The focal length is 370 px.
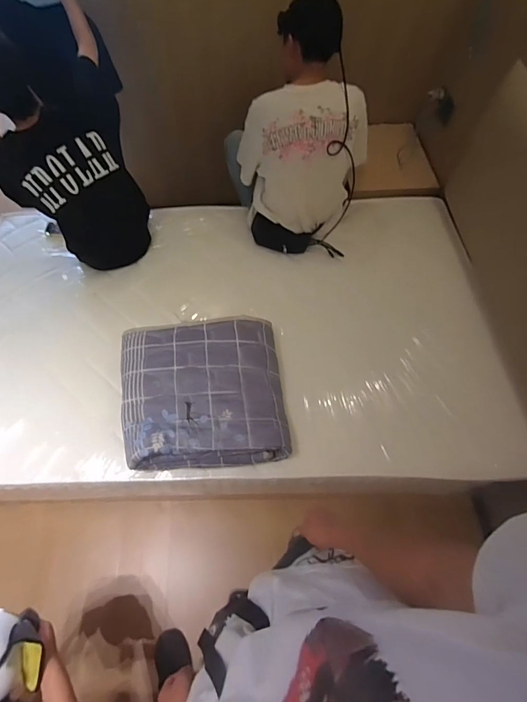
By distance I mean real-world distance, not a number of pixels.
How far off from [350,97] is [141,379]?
1137 mm

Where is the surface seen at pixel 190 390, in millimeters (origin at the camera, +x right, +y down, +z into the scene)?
(-213, 113, 1055)

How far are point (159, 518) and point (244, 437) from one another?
766mm

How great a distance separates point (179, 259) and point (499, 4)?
150.7 cm

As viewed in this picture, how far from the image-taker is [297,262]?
157.0cm

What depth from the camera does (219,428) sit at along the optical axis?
1.00 meters

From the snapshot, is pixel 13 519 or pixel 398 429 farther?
pixel 13 519

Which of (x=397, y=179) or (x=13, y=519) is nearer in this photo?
(x=13, y=519)

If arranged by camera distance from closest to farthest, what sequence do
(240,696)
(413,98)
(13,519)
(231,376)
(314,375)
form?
(240,696) → (231,376) → (314,375) → (13,519) → (413,98)

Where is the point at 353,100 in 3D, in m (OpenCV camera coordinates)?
(0.289, -0.822, 1.237)

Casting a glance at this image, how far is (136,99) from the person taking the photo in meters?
1.72

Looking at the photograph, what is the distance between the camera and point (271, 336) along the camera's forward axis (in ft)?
4.02

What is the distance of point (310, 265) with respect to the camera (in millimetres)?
1566

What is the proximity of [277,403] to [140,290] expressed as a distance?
27.85 inches

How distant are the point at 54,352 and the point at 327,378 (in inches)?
38.15

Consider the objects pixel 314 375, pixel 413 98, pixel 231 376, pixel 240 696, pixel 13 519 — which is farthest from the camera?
pixel 413 98

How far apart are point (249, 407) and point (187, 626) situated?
2.929ft

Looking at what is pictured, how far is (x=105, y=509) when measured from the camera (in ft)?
4.90

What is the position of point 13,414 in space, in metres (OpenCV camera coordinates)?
(-0.843, 0.212, 1.172)

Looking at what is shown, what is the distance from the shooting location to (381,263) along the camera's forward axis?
157.4cm

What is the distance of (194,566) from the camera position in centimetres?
140.9

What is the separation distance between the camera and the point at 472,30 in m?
1.54

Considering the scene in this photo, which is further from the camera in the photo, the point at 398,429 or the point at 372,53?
the point at 372,53
